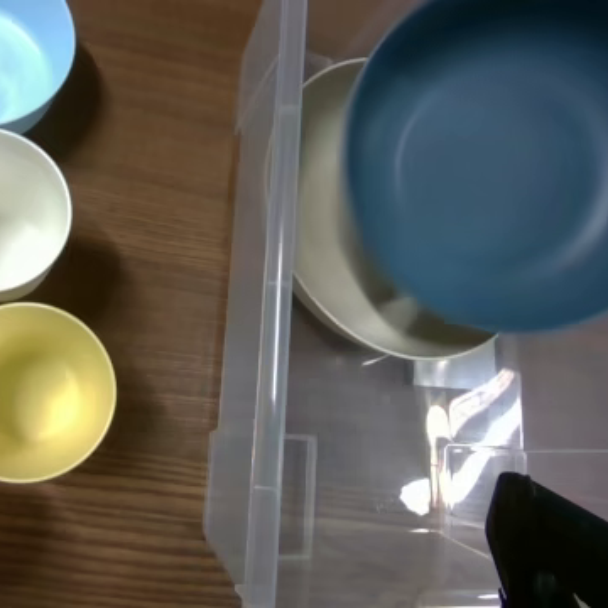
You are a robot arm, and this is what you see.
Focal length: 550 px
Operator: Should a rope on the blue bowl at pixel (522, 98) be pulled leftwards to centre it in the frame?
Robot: yes
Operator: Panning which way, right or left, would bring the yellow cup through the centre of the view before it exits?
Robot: left
